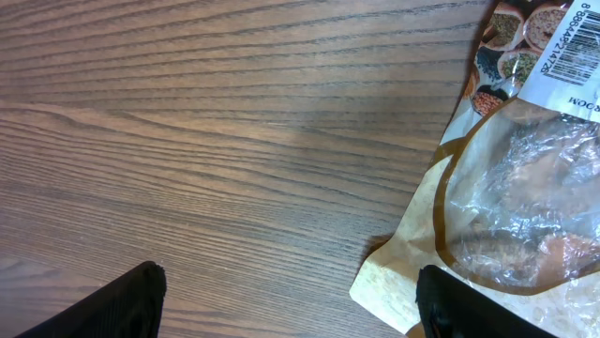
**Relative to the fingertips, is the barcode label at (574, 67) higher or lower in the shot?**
Higher.

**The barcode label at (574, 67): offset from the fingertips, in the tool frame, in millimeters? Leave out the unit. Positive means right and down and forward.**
[105, -58, 49]

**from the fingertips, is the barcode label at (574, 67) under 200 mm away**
Yes.

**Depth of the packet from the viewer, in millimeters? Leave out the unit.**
152

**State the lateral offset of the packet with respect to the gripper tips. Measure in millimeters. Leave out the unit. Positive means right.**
103

